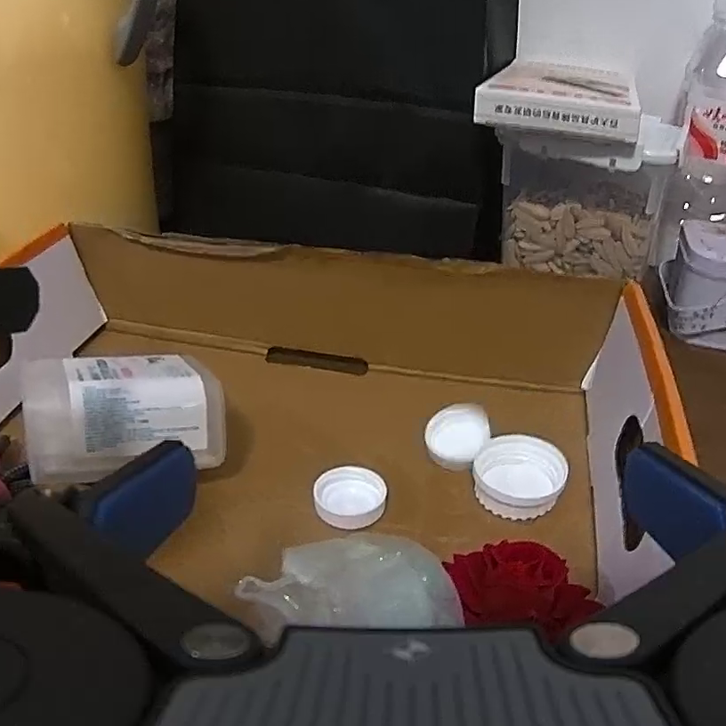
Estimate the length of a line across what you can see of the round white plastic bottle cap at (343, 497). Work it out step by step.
True size ≈ 2.9 cm
Opposite edges: (313, 497), (386, 497)
Size in pixels = 386 - 313 = 73 px
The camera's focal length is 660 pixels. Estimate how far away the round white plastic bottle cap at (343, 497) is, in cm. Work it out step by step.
Depth = focal length * true size / size in pixels = 660 * 2.9 / 73 = 26.2 cm
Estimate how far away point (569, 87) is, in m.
0.385
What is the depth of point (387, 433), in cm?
31.4
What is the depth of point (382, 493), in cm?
26.0
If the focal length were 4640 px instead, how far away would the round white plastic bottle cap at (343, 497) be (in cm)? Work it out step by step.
Depth = focal length * true size / size in pixels = 4640 * 2.9 / 73 = 184.3 cm
